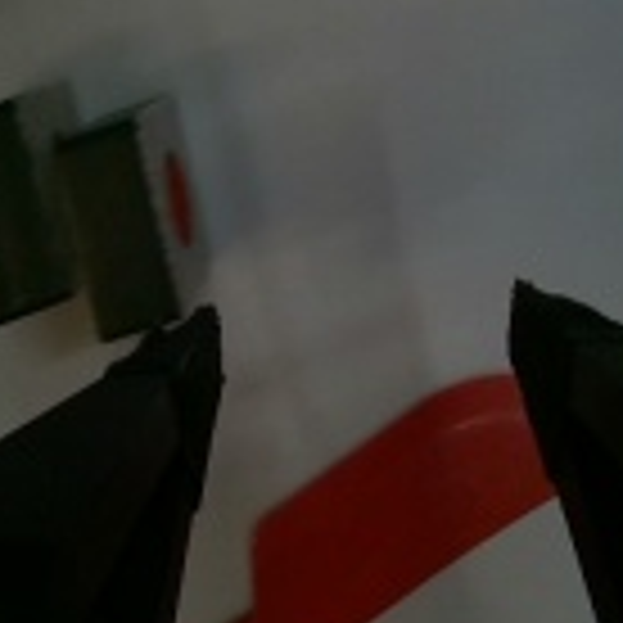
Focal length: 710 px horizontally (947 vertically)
The distance from the red knife at (340, 575) to the spot at pixel (237, 38) is one hundred twenty-seven millimetres.
Weighing the spot at pixel (521, 24) against the red knife at (340, 575) for camera distance, the nearer is the spot at pixel (521, 24).
The distance between the lens and the spot at pixel (273, 259) is two hundred one millimetres.
From the lens, the spot at pixel (237, 38) is about one hundred eighty-four millimetres away.
The camera sees the spot at pixel (381, 336) at a depth of two hundred six millimetres.
The spot at pixel (106, 363) is at a depth of two hundred nine millimetres.
